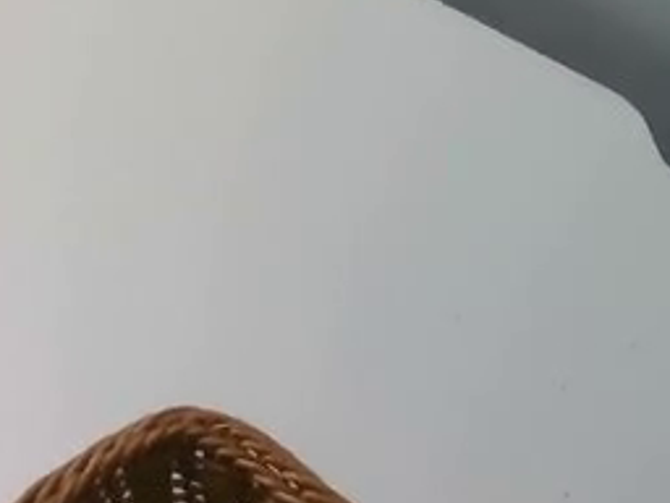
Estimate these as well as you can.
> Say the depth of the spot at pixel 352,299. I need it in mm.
Maybe 689 millimeters.
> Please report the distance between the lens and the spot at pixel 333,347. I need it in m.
It's roughly 0.670 meters from the lens.
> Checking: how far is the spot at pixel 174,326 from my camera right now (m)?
I'd say 0.680 meters.
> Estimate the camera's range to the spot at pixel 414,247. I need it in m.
Approximately 0.710 meters.
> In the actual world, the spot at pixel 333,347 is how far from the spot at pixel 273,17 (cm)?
They're about 22.4 centimeters apart.
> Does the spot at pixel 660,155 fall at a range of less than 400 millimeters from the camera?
no
